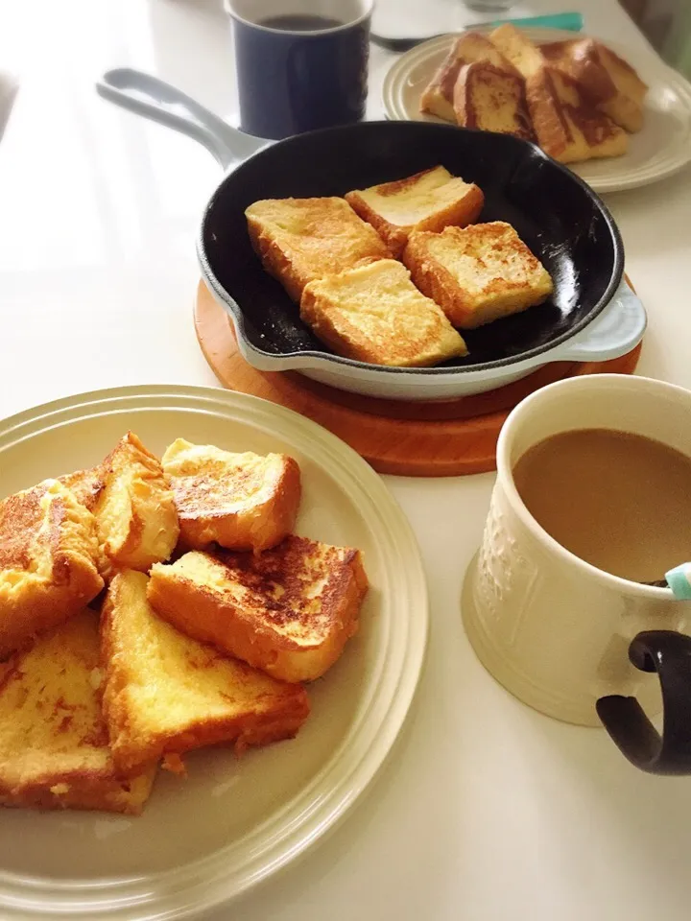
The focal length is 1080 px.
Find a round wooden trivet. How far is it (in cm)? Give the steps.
Location: (386, 420)
Edges: (213, 370), (631, 370)
Span in the image = 631 - 213 = 418 px
True span ≈ 21.1 cm
Distance = focal length · true span / span in the image = 1080 · 21.1 / 418 = 54.5 cm
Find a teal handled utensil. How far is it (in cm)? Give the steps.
Location: (529, 20)
Edges: (373, 43), (583, 18)
Span in the image = √((583 - 373)² + (43 - 18)²) = 211 px
True span ≈ 15.7 cm
Distance = focal length · true span / span in the image = 1080 · 15.7 / 211 = 80.4 cm
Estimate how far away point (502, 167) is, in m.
0.65
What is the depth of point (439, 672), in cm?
47.0
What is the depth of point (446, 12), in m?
0.88
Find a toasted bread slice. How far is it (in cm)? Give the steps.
Location: (267, 602)
Edges: (148, 593), (359, 610)
Span in the image = √((359 - 148)² + (610 - 593)²) = 212 px
True span ≈ 8.9 cm
Distance = focal length · true span / span in the image = 1080 · 8.9 / 212 = 45.3 cm
